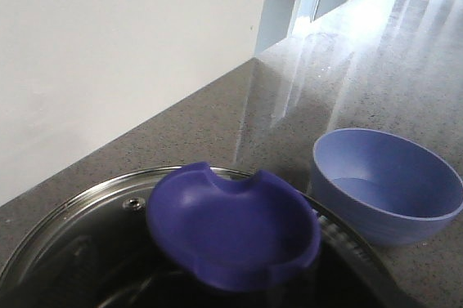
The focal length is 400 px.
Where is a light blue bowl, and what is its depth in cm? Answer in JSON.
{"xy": [385, 185], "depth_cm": 47.5}
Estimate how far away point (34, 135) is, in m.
0.40
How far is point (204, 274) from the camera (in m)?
0.13
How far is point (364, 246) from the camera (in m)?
0.17
